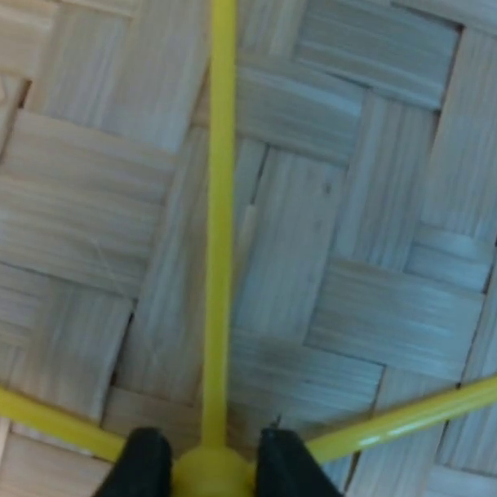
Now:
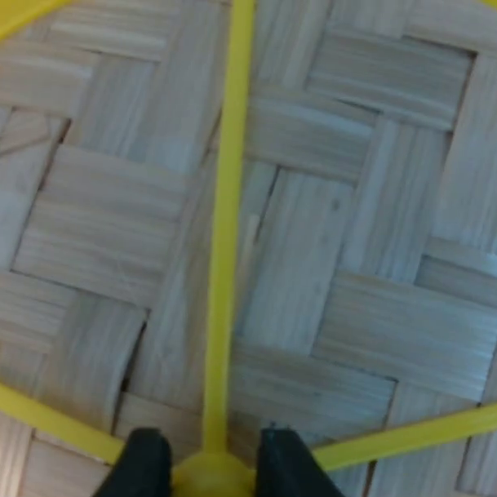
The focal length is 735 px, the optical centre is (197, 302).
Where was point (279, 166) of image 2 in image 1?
[268, 145]
